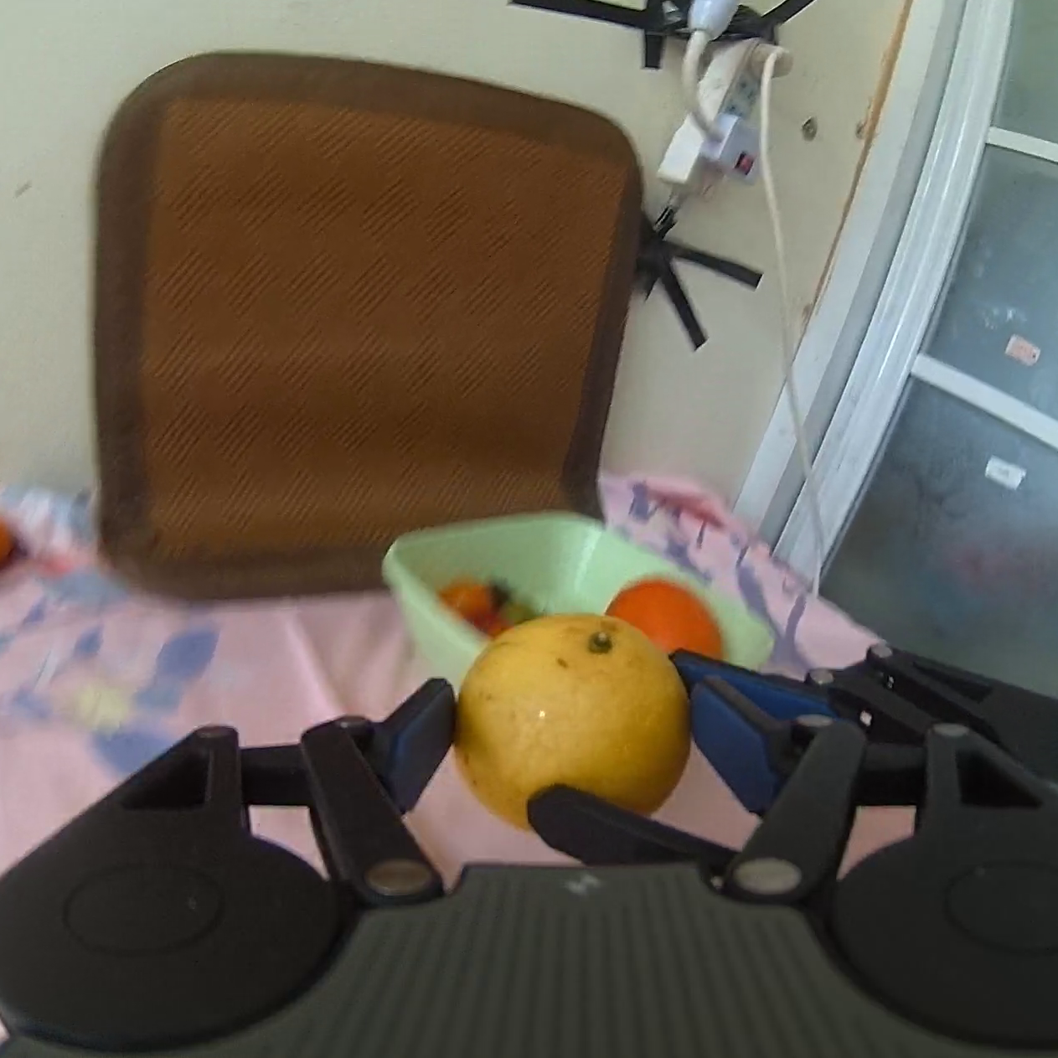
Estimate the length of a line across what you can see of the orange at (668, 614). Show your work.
True size ≈ 6.3 cm
Opposite edges: (625, 587), (723, 650)
Size in pixels = sqrt((723 - 625)^2 + (650 - 587)^2) = 117 px
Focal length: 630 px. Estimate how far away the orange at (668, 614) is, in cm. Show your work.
Depth = focal length * true size / size in pixels = 630 * 6.3 / 117 = 33.9 cm
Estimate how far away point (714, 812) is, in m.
0.276
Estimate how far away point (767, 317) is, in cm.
60.0
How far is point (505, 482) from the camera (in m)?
0.487
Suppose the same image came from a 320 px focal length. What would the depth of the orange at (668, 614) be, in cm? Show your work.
Depth = focal length * true size / size in pixels = 320 * 6.3 / 117 = 17.2 cm
